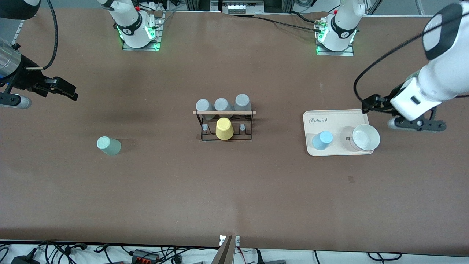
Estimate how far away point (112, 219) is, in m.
0.994
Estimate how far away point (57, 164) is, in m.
1.070
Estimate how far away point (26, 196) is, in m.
1.024
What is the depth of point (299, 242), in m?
0.967
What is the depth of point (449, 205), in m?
1.014
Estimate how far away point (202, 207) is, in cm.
101.2
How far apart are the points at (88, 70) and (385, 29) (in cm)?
159.6
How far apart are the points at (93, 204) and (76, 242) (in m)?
0.152
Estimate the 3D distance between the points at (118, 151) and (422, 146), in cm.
139.2
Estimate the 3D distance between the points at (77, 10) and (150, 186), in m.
1.097
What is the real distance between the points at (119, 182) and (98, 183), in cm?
9.4
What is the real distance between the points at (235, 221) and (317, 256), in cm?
34.9
